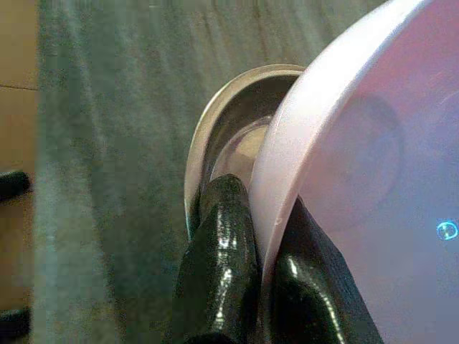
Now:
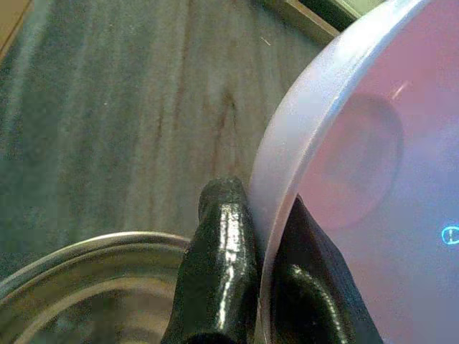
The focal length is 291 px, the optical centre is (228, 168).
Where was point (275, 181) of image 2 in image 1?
moved
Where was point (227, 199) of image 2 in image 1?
on the gripper
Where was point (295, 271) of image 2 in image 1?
on the gripper
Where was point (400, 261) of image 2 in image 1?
out of view
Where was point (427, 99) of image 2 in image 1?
out of view
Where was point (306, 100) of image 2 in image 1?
moved
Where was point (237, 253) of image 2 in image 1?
moved
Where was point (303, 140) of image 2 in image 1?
moved
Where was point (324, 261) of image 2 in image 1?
on the gripper
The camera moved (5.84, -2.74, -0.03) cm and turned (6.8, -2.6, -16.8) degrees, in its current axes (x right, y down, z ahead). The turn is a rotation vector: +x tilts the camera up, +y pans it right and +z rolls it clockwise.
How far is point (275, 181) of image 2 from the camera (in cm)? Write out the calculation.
Match in image 1: it moved, so can't triangulate
Estimated depth: about 6.6 cm
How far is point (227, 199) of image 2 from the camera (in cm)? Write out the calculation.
Match in image 1: it moves with the camera, so can't triangulate
Estimated depth: about 7.4 cm
